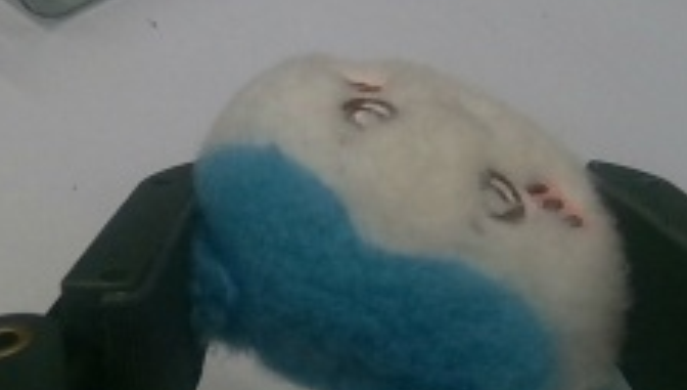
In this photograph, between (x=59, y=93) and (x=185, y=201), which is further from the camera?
(x=59, y=93)

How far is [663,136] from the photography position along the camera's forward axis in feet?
0.775

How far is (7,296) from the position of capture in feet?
0.555

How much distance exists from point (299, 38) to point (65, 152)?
95 millimetres

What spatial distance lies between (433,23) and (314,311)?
218mm

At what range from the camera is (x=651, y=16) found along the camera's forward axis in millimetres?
283

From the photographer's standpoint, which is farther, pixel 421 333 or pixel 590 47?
pixel 590 47

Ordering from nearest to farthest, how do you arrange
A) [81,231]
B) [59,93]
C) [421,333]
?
[421,333], [81,231], [59,93]

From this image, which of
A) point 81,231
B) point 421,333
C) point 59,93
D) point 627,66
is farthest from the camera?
point 627,66

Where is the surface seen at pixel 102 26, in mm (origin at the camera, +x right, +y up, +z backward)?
(-89, 62, -241)

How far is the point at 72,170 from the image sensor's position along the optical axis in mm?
197

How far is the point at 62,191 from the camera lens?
192 millimetres

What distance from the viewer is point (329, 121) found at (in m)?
0.072

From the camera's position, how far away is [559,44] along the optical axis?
264mm

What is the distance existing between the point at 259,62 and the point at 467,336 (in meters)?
0.190

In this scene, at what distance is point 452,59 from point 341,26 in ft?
0.146

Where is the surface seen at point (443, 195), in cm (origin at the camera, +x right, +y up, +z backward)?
(1.0, 0.0, -6.6)

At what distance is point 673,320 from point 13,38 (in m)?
0.231

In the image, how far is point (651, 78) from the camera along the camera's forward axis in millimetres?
257

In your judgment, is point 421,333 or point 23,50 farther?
point 23,50

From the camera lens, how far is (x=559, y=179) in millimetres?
74

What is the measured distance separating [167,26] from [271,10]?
0.134ft

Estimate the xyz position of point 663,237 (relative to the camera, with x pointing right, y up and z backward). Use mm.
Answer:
(35, -5, -75)
